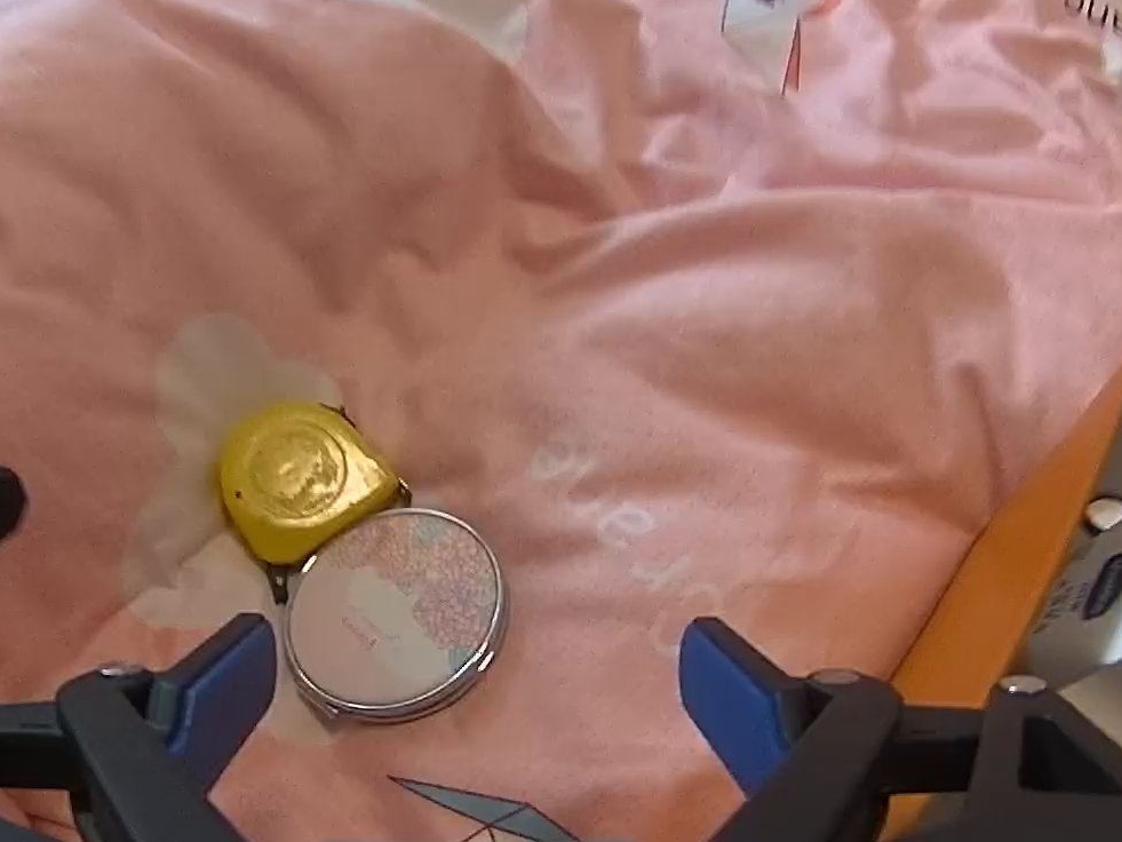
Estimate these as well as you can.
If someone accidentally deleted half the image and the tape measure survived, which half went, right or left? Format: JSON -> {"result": "right"}
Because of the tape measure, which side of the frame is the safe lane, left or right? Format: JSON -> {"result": "right"}
